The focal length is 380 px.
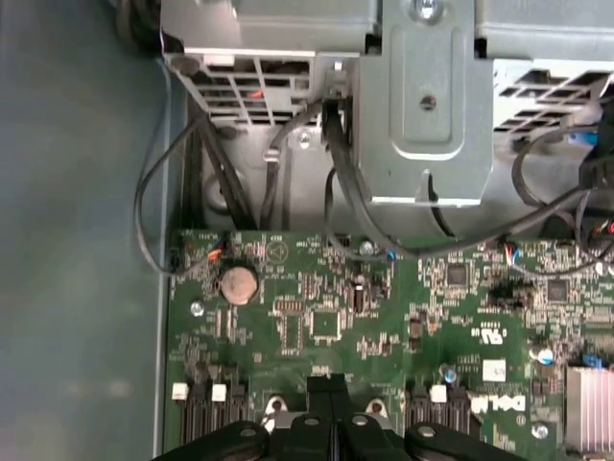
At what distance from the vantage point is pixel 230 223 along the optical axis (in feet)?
0.760

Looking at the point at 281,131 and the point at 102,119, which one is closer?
the point at 102,119

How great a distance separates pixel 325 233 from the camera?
21.4cm

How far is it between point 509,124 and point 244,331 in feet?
0.614

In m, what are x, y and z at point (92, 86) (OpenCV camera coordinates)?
(-0.078, -0.054, 0.139)

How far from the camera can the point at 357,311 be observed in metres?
0.201

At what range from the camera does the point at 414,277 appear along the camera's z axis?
0.215 meters

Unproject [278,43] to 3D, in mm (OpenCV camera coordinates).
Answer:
(-10, -70, 138)

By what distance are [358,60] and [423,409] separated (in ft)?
0.582

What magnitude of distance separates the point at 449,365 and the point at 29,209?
0.209 m

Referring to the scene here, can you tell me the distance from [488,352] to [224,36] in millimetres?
207

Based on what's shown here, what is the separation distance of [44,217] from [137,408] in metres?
0.112

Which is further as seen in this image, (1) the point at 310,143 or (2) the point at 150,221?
(1) the point at 310,143

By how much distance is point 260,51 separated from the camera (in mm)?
139

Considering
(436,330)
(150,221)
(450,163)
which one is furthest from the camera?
(436,330)

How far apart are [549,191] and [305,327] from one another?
0.556 ft

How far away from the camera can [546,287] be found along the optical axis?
0.215 meters

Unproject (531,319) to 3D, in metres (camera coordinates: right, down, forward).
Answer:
(0.129, 0.048, 0.215)

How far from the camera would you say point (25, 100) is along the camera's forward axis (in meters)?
0.106

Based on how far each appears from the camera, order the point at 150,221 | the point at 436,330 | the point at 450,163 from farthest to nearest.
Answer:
the point at 436,330 > the point at 150,221 > the point at 450,163

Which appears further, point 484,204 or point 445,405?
point 484,204

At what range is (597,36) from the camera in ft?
0.455

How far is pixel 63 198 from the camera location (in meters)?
0.124
